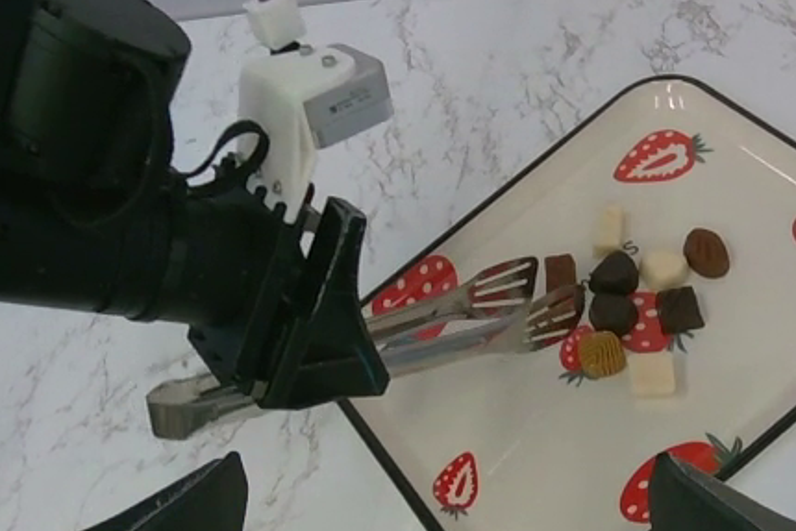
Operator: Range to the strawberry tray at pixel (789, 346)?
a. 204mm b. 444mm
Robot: b
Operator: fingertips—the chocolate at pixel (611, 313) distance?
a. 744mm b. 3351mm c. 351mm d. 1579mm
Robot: c
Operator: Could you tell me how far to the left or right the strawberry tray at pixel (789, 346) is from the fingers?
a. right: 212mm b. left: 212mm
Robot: a
